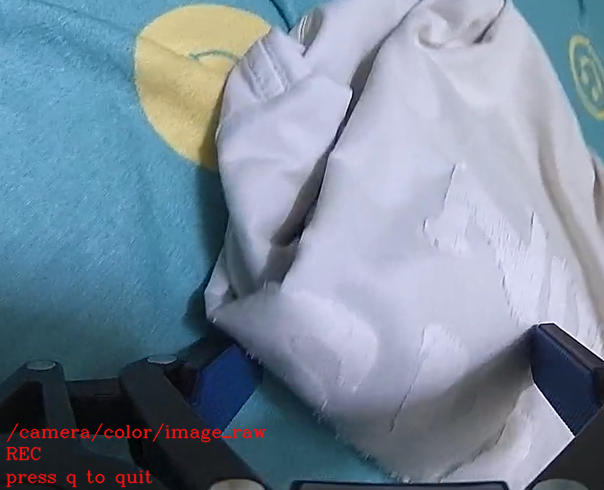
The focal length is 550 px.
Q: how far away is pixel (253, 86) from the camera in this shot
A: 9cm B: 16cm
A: B
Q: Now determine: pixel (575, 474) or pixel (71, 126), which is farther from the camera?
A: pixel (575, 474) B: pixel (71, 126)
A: B
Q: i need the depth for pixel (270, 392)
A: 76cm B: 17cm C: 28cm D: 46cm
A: B
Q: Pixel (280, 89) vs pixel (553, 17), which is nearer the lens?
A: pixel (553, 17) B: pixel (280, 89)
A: B
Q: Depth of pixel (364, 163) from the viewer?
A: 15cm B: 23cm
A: A
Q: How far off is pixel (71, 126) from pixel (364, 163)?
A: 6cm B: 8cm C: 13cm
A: B
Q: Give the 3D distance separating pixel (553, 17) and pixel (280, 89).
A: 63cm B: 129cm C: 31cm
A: C
